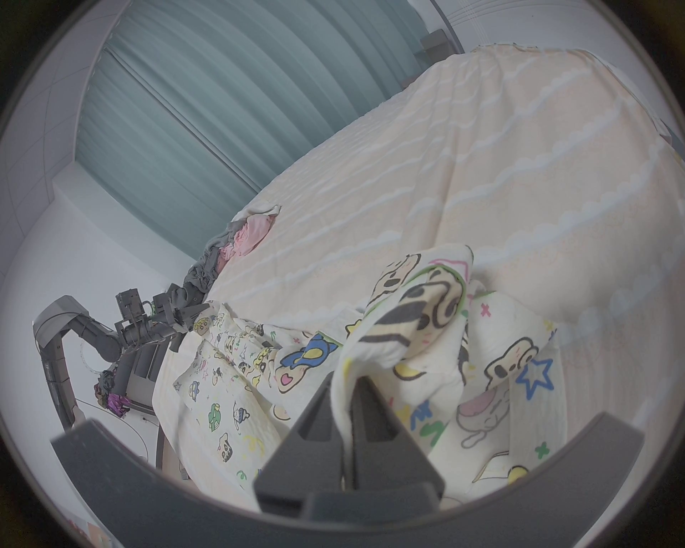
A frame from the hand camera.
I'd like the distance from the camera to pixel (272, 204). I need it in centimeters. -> 57.7 centimeters.
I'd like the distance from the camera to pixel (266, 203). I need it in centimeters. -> 58.3 centimeters.
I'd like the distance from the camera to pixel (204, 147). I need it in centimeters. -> 109.2 centimeters.
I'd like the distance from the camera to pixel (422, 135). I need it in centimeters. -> 27.7 centimeters.
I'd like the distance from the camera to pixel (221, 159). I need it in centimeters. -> 119.8 centimeters.
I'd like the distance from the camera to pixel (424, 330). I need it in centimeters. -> 7.4 centimeters.
